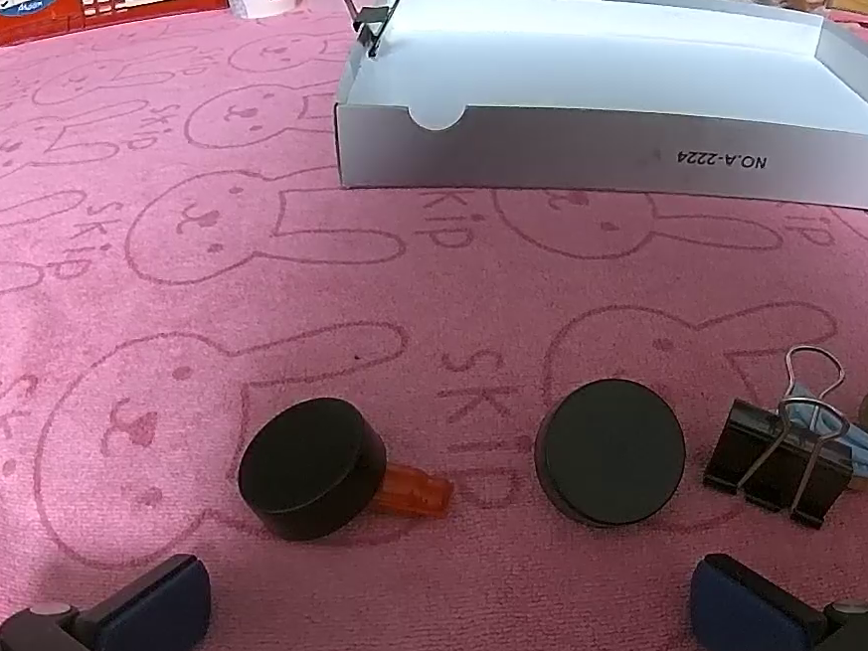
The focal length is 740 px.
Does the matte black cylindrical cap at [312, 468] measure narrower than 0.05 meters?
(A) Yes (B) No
A
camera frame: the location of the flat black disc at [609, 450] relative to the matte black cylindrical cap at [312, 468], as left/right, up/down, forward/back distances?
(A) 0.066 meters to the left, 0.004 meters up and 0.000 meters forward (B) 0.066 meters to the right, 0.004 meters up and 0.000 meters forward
B
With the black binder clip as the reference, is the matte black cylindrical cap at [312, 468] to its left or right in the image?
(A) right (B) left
B
